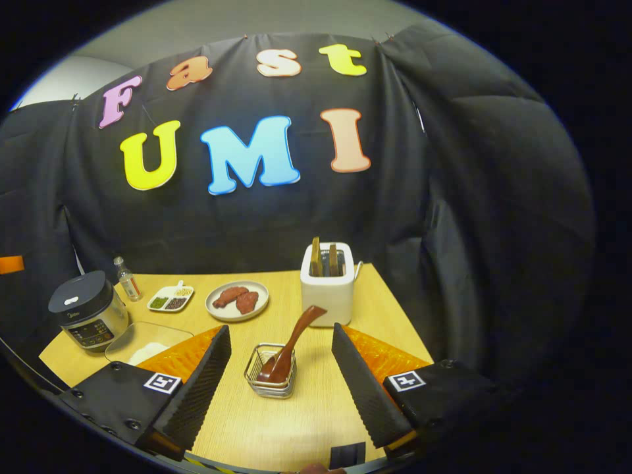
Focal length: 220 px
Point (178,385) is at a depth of 5.1 cm.
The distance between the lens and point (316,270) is 44.2 cm.
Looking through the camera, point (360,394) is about 7.6 cm away.
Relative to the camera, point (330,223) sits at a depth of 80.9 cm.
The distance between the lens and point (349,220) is 82.3 cm.
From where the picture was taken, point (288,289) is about 64.4 cm away.
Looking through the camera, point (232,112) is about 60.7 cm away.
